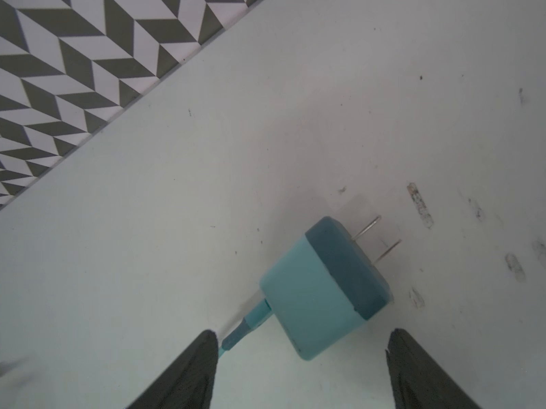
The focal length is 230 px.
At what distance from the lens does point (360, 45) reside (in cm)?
13.1

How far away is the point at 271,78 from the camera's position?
15.7 cm

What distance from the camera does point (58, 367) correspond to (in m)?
0.21

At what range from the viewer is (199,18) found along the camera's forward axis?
0.20m

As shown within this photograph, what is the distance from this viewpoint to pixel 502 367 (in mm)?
78

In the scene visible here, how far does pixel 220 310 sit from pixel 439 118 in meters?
0.15

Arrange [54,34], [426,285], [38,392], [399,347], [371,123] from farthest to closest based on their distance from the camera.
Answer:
[38,392], [54,34], [371,123], [426,285], [399,347]

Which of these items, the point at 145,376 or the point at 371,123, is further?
the point at 145,376

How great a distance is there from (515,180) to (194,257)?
0.576ft

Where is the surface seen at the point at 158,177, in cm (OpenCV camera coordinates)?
(-8.9, -1.9, 19.2)

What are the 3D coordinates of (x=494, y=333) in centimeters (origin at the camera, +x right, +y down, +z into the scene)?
(8.9, 4.9, 8.1)

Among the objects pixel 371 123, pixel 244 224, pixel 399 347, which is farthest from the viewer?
pixel 244 224

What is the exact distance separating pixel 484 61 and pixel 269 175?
11.8 centimetres

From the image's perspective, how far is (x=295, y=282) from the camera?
0.309ft

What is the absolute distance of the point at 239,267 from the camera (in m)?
0.14

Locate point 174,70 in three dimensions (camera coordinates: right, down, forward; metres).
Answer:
(-0.085, -0.110, 0.217)

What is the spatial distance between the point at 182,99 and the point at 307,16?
11.1 cm

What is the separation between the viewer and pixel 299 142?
137mm

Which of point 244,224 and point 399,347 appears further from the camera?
point 244,224

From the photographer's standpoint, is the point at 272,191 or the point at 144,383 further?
the point at 144,383

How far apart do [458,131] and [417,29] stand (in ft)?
0.19

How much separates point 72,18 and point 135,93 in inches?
2.35

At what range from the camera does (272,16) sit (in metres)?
0.17
